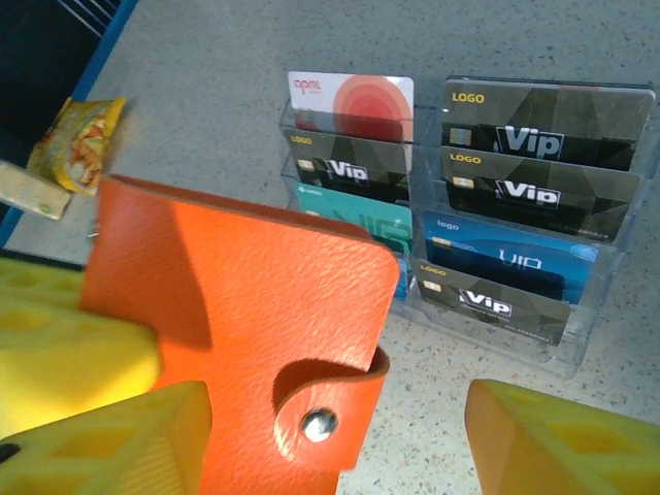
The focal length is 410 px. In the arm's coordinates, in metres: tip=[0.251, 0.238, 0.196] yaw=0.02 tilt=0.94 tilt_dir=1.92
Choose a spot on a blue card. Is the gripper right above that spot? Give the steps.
Blue card: pixel (543, 265)
Where the gripper would land: (355, 403)
Gap right in the image ≈ 0.059 m
Gap up in the image ≈ 0.069 m
Image right, in the arm's axes = (cos(yaw), sin(yaw)) = (cos(0.02), sin(0.02)) = (1.000, 0.020)
Image up, in the arm's axes = (-sin(yaw), cos(yaw)) = (-0.020, 1.000)
Move = gap right × image right + gap up × image up = 0.059 × (1.000, 0.020) + 0.069 × (-0.020, 1.000) = (0.058, 0.070) m
New position = tip + move = (0.251, 0.238) + (0.058, 0.070) = (0.309, 0.308) m
Distance to move = √(0.058² + 0.070²) = 0.091 m
Lined up (within 0.02 m)? 0.091 ≥ 0.02, so no
